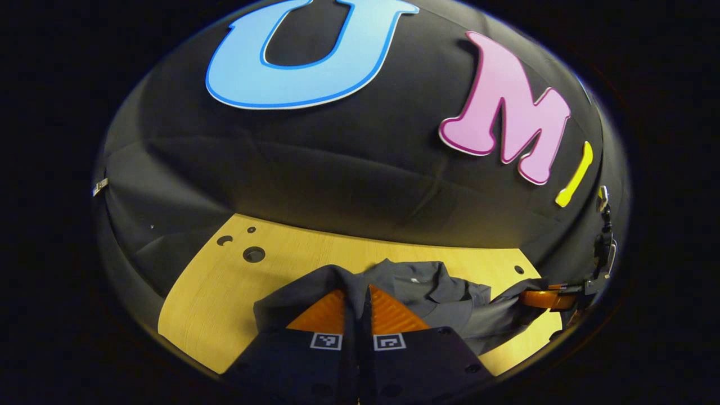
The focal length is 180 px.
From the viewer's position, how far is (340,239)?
1.489 ft

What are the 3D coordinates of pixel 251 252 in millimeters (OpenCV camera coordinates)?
(-247, 118, 347)

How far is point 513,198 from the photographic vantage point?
30.5cm

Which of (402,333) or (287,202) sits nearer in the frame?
(402,333)

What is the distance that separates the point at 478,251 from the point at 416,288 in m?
0.318

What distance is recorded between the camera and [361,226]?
0.420 m

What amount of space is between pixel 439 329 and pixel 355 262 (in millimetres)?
340

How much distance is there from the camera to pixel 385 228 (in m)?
0.418

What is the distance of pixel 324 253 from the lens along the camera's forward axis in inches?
15.82

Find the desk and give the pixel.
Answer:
(214, 292)

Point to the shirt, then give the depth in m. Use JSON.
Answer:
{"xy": [427, 287], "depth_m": 0.346}

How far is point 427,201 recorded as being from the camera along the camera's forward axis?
33.9 centimetres

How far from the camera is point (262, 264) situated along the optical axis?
0.329m

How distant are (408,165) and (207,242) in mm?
500

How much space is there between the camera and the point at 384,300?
0.111 m

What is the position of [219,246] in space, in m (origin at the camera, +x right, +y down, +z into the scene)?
(-0.341, 0.107, 0.332)

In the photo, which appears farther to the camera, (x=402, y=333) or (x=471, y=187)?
(x=471, y=187)

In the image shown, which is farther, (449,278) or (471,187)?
(449,278)

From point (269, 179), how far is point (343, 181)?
0.146m
